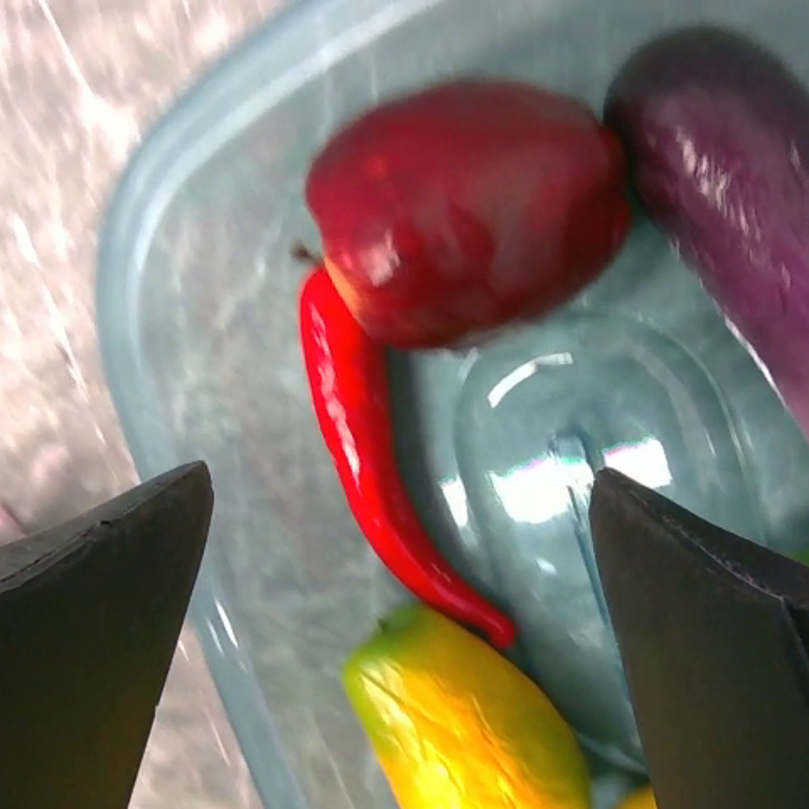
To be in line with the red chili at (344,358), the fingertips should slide 0.022 m left.
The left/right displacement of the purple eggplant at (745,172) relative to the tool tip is 0.081 m right.
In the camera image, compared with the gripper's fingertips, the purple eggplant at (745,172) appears higher.
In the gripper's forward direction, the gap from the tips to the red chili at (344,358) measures 0.081 m.
